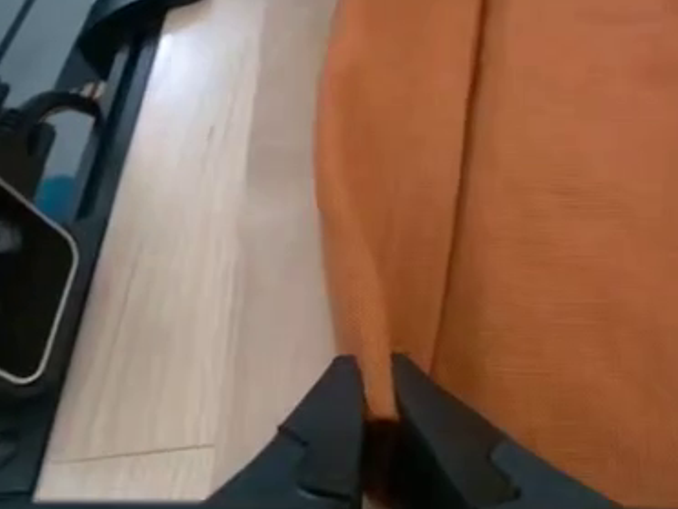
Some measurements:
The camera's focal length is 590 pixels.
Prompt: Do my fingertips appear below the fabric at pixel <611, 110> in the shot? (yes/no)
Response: Yes.

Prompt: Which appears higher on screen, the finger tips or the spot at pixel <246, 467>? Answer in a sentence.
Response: In the photo, the finger tips appear higher than the spot at pixel <246, 467>.

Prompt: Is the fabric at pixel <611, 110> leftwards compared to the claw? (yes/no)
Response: No

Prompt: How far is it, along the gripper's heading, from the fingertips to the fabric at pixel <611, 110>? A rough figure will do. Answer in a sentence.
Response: The along-axis distance from the fingertips to the fabric at pixel <611, 110> works out to 0.05m.

